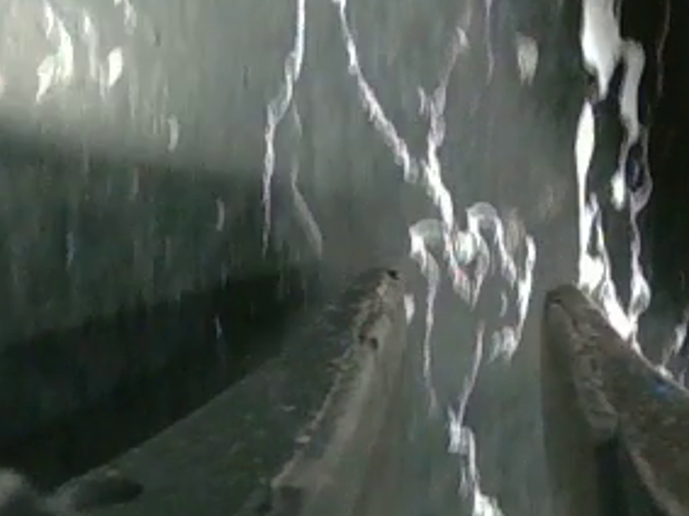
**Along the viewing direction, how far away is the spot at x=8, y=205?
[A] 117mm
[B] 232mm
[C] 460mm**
A

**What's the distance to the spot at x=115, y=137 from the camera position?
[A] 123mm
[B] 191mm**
A

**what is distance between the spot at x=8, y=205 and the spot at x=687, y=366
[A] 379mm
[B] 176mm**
B

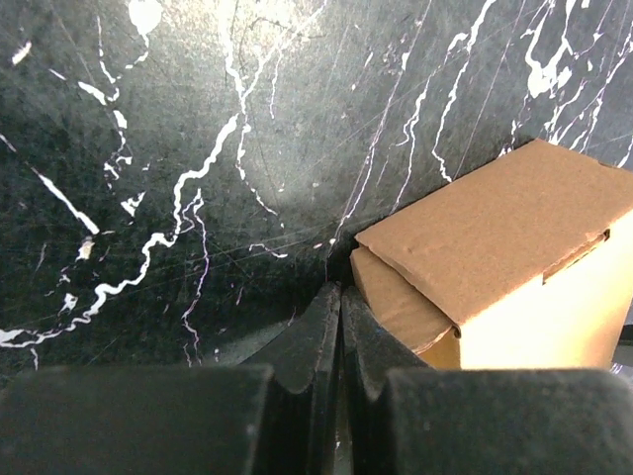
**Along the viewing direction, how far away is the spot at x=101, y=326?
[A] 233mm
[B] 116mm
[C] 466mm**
B

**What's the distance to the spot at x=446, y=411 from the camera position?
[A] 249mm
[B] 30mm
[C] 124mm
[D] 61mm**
B

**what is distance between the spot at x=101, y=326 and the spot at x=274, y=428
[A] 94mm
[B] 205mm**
A

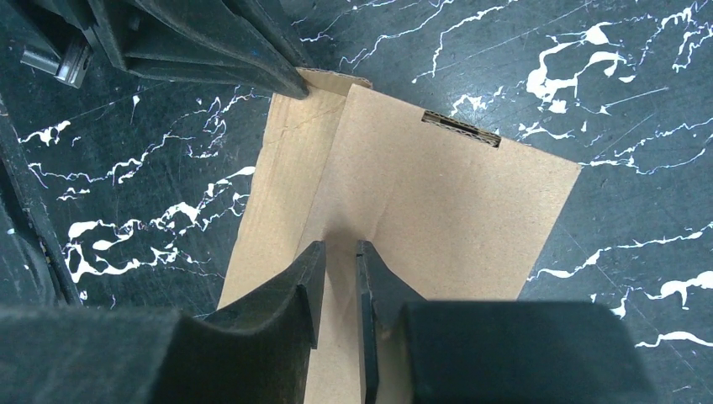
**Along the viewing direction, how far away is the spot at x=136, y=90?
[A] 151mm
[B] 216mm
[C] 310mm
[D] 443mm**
B

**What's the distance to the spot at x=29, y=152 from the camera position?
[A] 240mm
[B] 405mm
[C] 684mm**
A

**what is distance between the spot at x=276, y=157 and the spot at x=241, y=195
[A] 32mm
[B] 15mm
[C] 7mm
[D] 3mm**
A

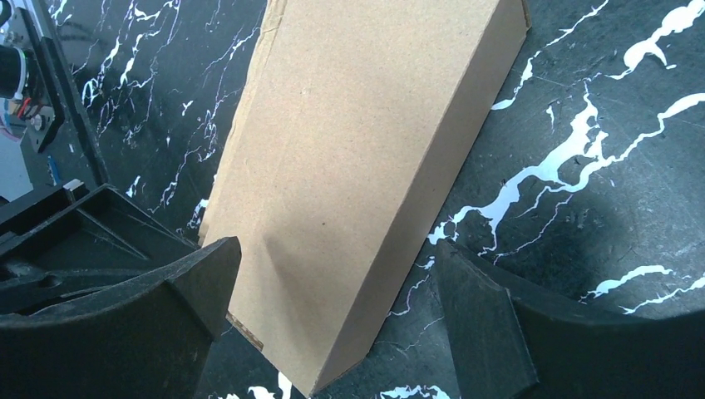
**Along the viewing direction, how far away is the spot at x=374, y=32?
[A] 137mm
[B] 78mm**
A

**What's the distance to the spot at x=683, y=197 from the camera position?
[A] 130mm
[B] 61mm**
A

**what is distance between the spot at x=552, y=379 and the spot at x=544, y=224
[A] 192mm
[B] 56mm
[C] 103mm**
C

